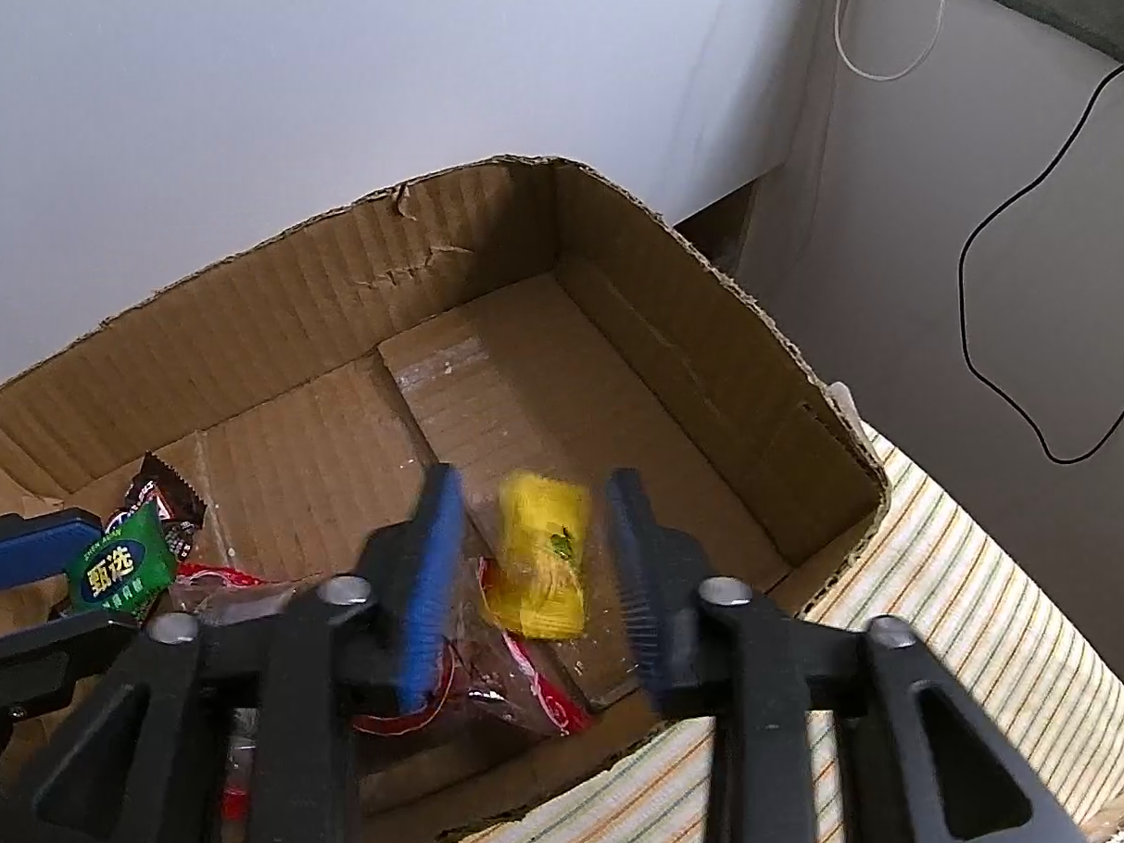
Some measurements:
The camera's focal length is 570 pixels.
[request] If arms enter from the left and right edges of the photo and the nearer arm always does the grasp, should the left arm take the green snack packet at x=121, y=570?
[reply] Yes.
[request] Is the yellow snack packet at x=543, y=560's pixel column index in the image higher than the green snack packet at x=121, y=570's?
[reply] Yes.
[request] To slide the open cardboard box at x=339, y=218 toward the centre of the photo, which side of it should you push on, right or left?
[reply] Left.
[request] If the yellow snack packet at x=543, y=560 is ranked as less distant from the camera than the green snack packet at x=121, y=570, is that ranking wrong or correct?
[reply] Wrong.
